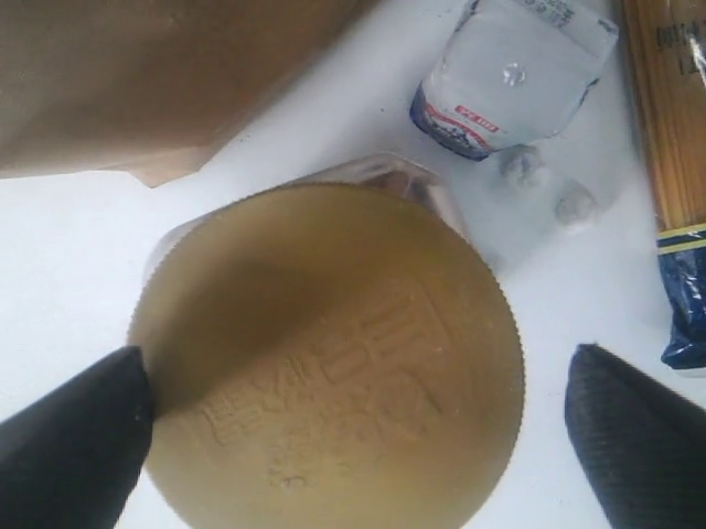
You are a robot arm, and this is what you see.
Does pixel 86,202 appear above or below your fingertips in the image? Above.
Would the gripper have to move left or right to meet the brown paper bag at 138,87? Left.
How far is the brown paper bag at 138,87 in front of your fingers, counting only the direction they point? 2.3 in.
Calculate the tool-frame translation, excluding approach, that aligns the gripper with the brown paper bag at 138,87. Left 2.4 in, up 2.3 in.
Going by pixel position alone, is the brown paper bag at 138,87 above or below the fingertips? Above.
